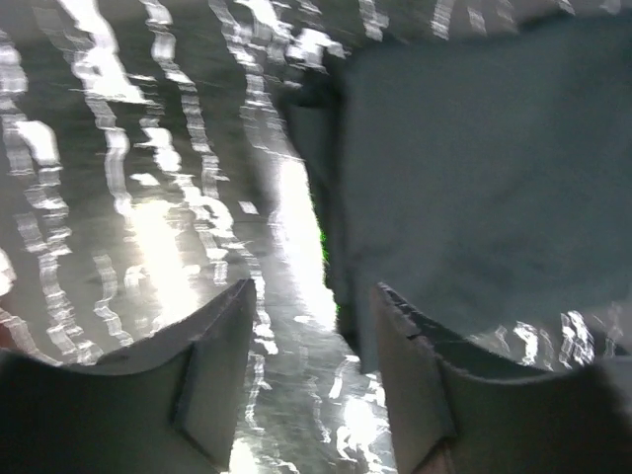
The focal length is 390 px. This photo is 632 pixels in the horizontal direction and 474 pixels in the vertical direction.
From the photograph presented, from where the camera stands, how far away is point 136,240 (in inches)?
10.28

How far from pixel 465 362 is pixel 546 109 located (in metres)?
0.263

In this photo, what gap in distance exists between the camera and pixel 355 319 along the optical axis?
30.0 cm

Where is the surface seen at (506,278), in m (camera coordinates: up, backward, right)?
(-0.030, -0.295, 0.145)

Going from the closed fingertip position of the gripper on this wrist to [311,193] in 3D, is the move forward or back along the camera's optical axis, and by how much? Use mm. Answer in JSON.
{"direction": "forward", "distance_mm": 127}

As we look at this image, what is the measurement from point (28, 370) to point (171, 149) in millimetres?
237

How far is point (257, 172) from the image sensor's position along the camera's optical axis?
0.873 ft

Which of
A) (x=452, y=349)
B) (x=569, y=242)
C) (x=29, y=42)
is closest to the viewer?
(x=452, y=349)

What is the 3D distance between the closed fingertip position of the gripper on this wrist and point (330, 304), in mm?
156

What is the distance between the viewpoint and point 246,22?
0.793ft

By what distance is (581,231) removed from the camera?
28.8cm

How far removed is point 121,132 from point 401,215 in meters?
0.191

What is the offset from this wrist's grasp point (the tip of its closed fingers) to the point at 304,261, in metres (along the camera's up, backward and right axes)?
(0.004, -0.139, -0.008)

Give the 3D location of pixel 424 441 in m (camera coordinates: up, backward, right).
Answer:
(-0.038, -0.073, 0.020)

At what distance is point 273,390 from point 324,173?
178 millimetres

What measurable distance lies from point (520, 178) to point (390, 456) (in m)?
0.234

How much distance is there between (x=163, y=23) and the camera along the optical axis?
23.3 centimetres

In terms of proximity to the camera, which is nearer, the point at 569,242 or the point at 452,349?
the point at 452,349

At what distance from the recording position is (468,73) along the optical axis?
0.886 feet

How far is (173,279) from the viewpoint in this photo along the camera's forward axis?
0.273 metres

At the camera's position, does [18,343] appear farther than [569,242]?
No

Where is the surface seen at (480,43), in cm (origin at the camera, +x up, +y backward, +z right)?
(14.1, -27.3, 11.7)

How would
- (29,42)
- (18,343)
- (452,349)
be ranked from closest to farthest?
(452,349), (29,42), (18,343)

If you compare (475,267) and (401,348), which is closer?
(401,348)

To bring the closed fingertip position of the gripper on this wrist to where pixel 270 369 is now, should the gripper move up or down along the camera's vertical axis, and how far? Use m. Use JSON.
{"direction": "down", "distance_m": 0.083}

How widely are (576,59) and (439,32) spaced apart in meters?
0.104

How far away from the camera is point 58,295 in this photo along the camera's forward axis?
0.853 feet
